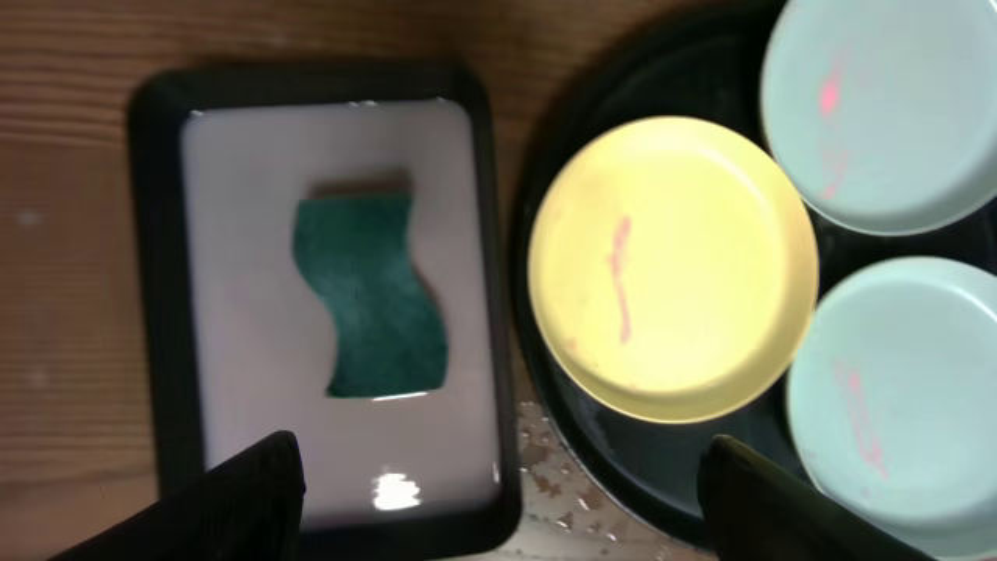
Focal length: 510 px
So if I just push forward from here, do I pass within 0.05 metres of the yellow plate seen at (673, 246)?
No.
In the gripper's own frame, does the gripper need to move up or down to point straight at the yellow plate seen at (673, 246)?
down
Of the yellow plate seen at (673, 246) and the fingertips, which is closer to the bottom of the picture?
The fingertips.
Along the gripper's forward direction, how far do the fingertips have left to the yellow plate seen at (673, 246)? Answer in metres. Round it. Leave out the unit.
0.23
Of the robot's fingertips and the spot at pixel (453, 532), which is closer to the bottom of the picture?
The spot at pixel (453, 532).
